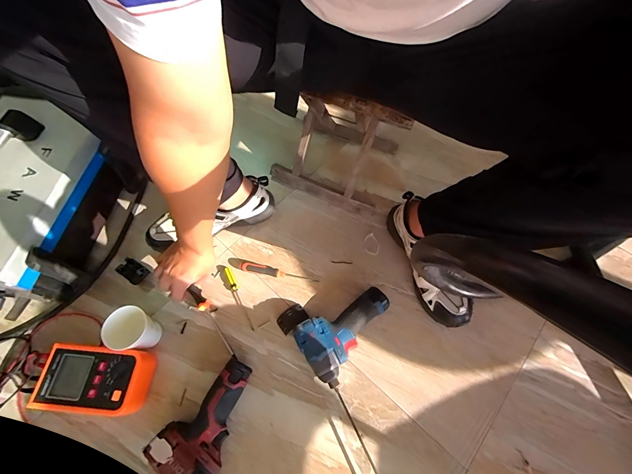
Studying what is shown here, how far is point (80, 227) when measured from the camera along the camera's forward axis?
614mm

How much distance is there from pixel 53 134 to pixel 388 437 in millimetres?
875

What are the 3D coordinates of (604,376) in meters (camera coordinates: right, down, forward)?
(0.562, 0.273, 0.581)

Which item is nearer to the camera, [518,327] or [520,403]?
[520,403]

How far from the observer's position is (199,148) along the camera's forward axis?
31.4 cm

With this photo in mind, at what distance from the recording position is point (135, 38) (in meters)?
0.206

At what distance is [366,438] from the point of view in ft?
1.694

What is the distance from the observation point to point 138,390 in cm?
50.4

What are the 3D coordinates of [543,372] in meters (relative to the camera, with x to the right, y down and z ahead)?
(0.441, 0.263, 0.578)

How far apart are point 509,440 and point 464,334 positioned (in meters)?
0.181

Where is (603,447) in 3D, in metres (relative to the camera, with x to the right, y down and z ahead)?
(0.513, 0.376, 0.532)

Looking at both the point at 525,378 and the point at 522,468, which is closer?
the point at 522,468

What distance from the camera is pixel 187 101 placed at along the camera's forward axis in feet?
0.848

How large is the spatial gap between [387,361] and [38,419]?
25.35 inches

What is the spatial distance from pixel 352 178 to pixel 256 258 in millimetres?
284

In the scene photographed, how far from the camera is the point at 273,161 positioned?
768 mm

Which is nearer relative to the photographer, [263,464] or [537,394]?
[263,464]

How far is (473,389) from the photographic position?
21.80 inches

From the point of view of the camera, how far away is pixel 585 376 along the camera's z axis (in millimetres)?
570

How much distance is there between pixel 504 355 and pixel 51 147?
983mm

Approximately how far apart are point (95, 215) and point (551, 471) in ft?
3.285
